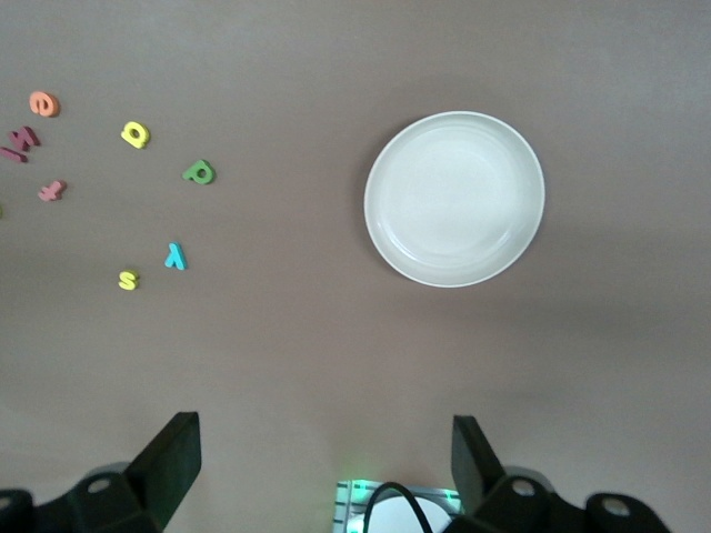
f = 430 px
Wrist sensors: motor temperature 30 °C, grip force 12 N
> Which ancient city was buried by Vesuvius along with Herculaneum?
Pompeii
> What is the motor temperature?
30 °C
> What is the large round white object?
A plate
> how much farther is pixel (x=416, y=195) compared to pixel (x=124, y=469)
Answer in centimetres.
38.3 cm
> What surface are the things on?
They are on a plain, smooth grey-brown surface.
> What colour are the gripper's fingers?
Black
